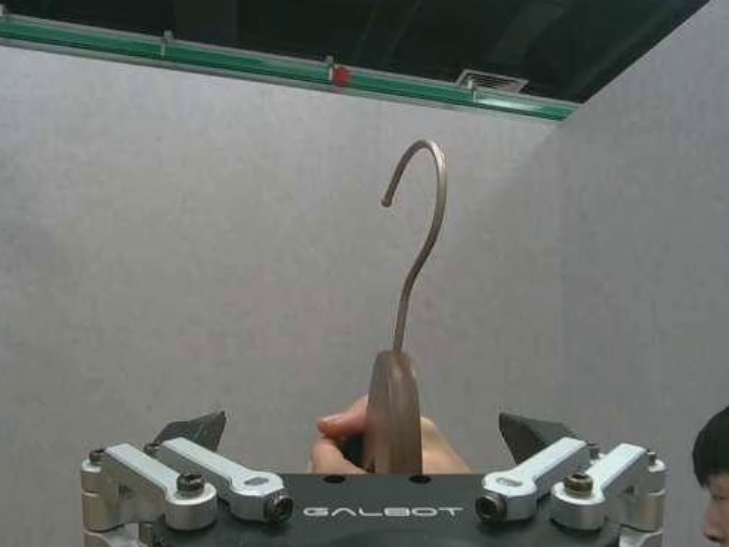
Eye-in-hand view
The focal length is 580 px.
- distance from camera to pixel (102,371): 1.5 m
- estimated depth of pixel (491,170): 1.9 m
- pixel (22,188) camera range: 1.5 m
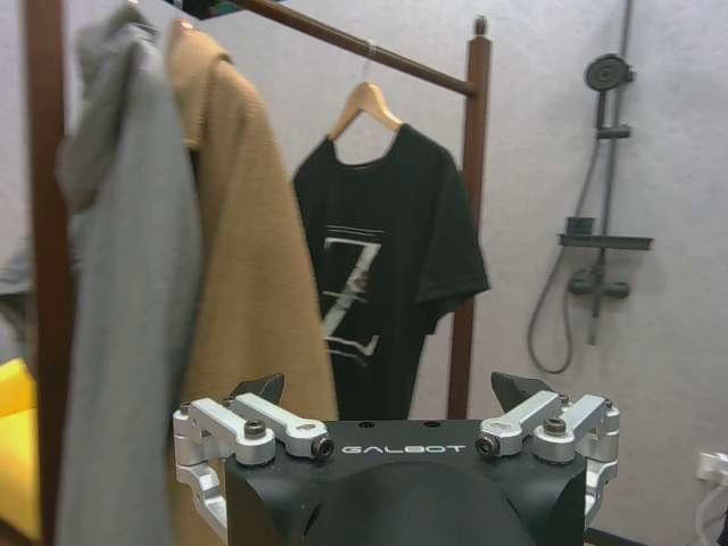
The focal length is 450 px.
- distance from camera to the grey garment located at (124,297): 0.3 m
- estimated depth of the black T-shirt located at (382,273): 0.7 m
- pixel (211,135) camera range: 0.4 m
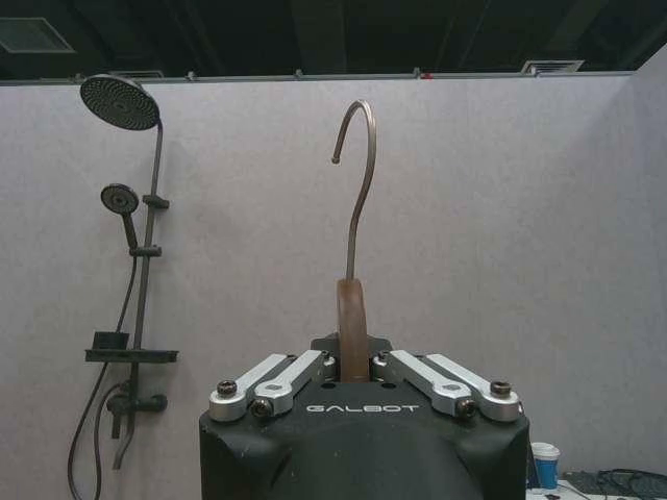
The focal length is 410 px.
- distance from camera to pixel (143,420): 1.4 m
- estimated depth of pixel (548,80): 1.4 m
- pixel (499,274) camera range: 1.4 m
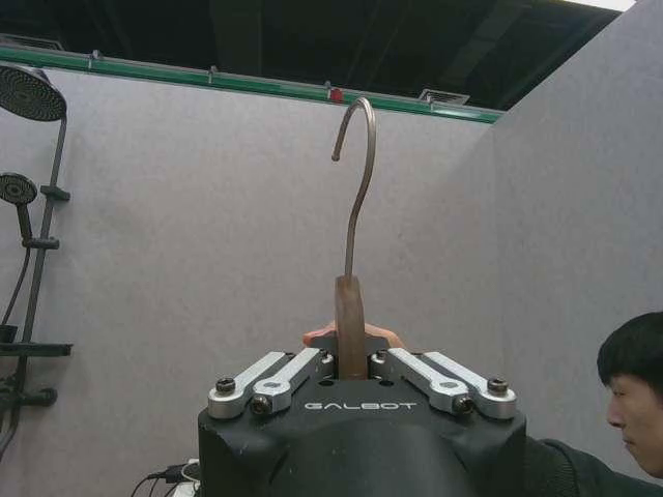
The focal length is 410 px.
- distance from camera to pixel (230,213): 1.6 m
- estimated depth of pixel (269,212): 1.6 m
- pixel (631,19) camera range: 1.2 m
